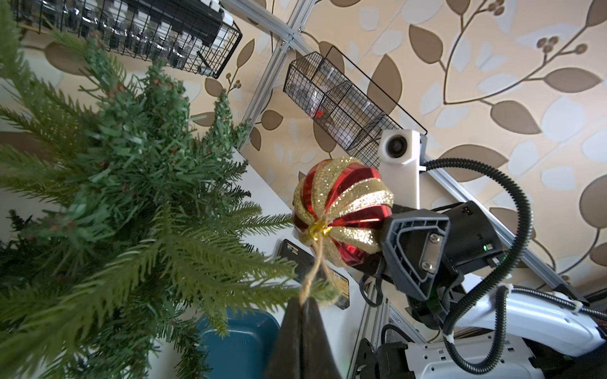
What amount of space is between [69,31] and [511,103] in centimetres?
77.4

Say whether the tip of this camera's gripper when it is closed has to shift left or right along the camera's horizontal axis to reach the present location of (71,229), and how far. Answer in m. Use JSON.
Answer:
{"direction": "left", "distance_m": 0.105}

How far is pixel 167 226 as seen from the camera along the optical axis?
139mm

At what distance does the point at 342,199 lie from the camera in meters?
0.148

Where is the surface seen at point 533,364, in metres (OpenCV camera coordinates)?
(0.368, 0.263, 0.336)

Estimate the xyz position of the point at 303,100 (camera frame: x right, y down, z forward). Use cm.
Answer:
(0.1, -21.8, 55.6)

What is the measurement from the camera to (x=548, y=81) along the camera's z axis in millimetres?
456

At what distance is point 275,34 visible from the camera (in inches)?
25.18

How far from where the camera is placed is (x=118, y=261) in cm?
10.6

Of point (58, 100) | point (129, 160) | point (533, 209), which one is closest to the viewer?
point (129, 160)

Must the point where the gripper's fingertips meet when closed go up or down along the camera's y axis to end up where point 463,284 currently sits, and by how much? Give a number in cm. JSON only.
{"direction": "down", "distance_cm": 5.8}

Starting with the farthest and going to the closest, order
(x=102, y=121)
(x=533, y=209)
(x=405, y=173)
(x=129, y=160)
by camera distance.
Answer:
1. (x=533, y=209)
2. (x=405, y=173)
3. (x=129, y=160)
4. (x=102, y=121)

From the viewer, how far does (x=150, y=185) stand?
0.155m

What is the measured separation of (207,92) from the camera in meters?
0.589

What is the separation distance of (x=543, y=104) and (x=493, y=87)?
102 mm

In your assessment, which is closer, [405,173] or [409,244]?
[409,244]

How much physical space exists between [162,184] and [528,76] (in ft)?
2.351

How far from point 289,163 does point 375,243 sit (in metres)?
0.673

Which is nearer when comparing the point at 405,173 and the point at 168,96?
the point at 168,96

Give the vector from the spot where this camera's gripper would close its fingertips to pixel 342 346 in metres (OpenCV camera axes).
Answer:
(0.099, 0.323, 0.437)

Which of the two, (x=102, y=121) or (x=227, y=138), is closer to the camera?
(x=102, y=121)

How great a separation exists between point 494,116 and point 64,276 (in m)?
0.738

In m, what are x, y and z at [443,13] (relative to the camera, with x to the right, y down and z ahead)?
(0.335, -0.393, 0.505)

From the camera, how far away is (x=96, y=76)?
0.135 meters

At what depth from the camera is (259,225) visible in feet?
0.783

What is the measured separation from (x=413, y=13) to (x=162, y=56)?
1.909 feet

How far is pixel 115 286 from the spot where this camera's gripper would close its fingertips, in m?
0.086
